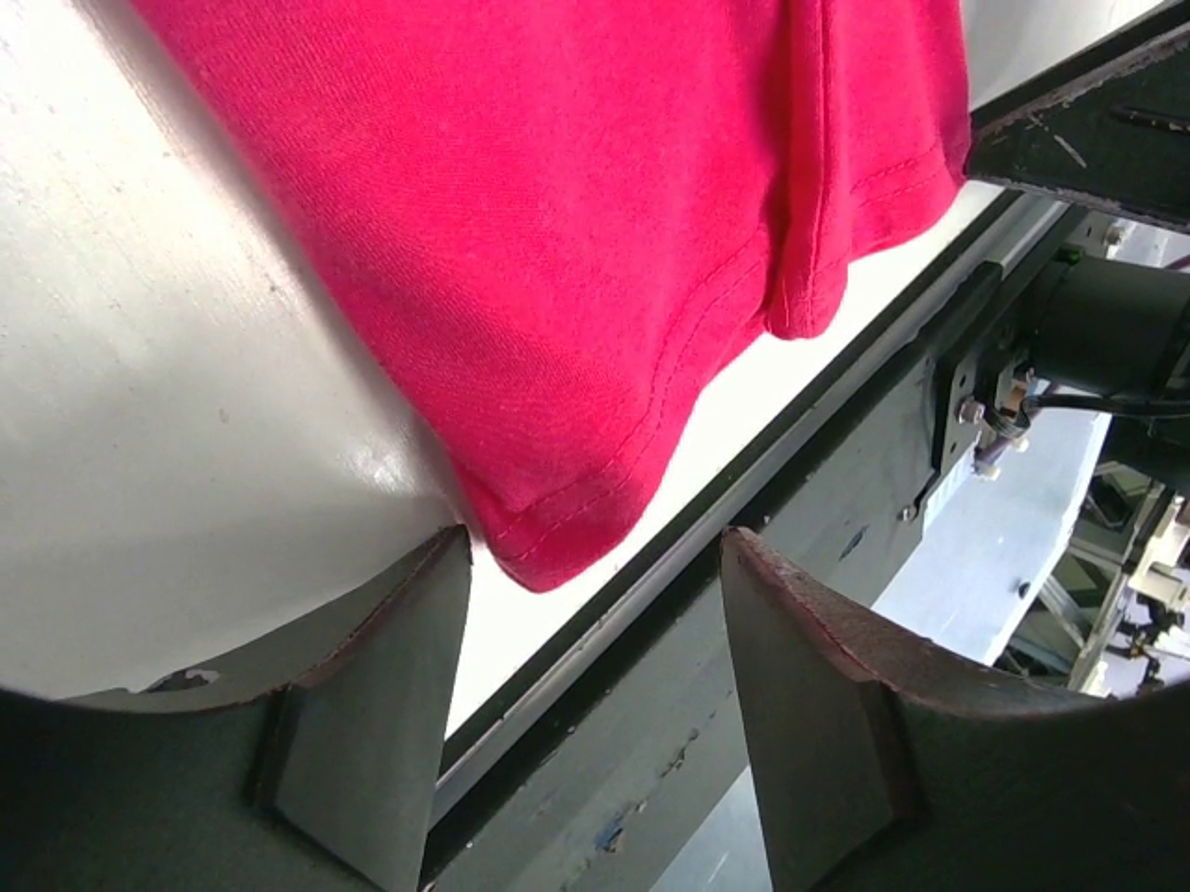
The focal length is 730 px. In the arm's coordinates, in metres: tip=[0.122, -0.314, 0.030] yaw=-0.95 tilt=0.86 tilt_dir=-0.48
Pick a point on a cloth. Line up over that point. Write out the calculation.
Cloth: at (555, 203)
Going straight down, the gripper lands at: (569, 528)
Error right in the image ≈ 0.001 m
Error up in the image ≈ 0.065 m
Image right, in the arm's axes = (cos(yaw), sin(yaw)) = (cos(-0.95), sin(-0.95)) = (0.582, -0.813)
Image up, in the arm's axes = (-sin(yaw), cos(yaw)) = (0.813, 0.582)
Move = error right * image right + error up * image up = 0.001 * (0.582, -0.813) + 0.065 * (0.813, 0.582) = (0.053, 0.037) m
New position = tip + move = (0.122, -0.314) + (0.053, 0.037) = (0.175, -0.277) m
Distance to move = sqrt(0.053^2 + 0.037^2) = 0.065 m
Lined up already (within 0.02 m)? 0.065 >= 0.02, so no
